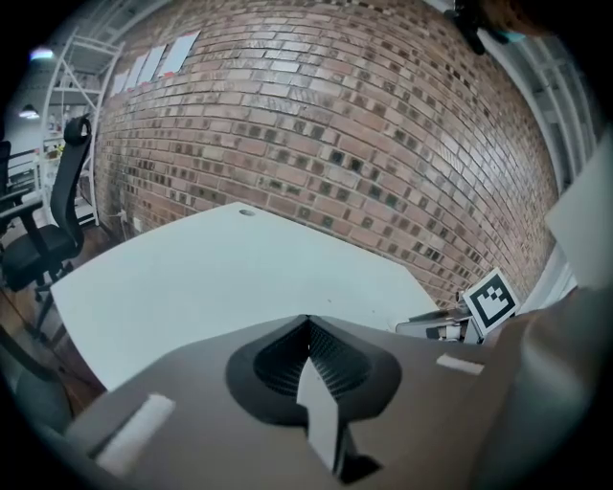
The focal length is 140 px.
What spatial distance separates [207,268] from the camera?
0.673 ft

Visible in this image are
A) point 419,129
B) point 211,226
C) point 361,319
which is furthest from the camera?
point 419,129

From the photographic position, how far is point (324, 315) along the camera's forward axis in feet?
0.695

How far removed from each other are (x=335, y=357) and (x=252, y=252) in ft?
0.855

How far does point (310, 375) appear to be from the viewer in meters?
0.125

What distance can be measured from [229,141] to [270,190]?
10.95 inches

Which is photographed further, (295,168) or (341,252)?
(295,168)

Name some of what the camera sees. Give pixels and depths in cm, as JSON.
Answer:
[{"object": "brick wall", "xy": [335, 125], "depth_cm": 42.7}, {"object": "table", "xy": [221, 278], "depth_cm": 20.0}]

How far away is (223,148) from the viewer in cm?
48.6

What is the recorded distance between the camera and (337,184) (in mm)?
511

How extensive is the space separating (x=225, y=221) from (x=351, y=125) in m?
0.537

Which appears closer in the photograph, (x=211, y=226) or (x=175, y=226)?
(x=175, y=226)

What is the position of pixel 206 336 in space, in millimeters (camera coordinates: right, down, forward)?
(-106, 100, 121)

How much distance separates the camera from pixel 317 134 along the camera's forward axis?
44.7cm

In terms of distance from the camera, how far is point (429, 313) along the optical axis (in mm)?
209

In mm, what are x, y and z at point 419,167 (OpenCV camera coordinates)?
(452, -306, 444)

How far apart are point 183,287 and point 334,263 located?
331mm

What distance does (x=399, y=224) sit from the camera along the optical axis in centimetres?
54.3
